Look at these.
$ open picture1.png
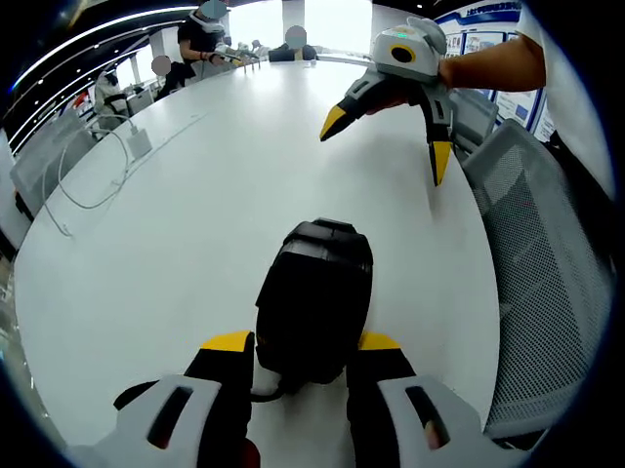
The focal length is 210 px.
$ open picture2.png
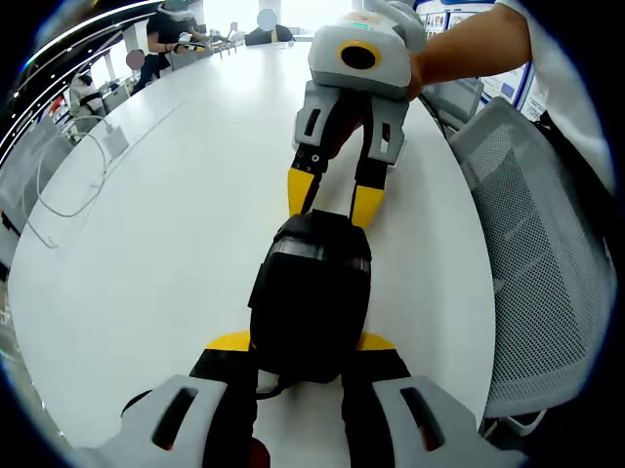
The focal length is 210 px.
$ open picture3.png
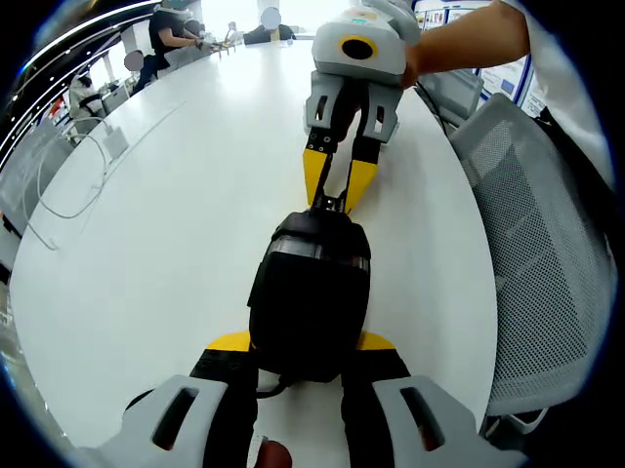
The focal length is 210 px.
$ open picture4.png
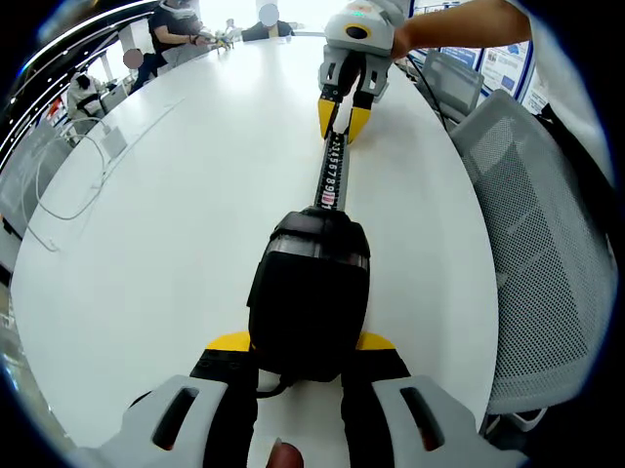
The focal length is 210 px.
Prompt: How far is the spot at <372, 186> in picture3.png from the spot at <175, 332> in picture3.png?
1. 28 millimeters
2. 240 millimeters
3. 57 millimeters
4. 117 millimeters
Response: 2.

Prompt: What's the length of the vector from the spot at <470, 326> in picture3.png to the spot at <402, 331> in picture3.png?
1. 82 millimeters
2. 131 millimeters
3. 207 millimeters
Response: 1.

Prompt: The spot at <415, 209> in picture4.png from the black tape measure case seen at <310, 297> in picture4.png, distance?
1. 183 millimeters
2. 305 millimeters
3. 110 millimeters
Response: 1.

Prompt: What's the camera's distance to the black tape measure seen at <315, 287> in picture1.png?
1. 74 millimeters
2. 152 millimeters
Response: 1.

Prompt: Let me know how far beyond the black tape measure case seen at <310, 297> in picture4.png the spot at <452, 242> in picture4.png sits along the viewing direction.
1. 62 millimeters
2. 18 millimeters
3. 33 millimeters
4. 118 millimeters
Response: 4.

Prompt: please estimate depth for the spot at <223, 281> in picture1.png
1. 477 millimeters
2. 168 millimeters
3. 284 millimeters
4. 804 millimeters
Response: 2.

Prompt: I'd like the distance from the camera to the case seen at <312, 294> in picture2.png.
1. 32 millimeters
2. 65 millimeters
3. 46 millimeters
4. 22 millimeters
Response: 2.

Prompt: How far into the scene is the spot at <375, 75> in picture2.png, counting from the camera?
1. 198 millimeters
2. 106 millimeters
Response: 2.

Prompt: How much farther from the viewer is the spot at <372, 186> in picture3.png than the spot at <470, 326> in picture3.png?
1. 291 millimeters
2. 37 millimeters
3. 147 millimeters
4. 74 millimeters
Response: 4.

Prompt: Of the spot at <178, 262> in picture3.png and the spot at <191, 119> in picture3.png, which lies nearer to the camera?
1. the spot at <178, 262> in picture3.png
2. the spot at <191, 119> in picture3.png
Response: 1.

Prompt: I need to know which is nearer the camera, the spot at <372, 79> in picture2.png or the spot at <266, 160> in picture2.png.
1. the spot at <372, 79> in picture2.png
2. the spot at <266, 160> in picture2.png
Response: 1.

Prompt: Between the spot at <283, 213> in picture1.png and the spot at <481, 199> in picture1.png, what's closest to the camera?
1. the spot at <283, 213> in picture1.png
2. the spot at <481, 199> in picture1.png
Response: 1.

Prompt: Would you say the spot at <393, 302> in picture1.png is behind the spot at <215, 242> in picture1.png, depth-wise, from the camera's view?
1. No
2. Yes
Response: 1.

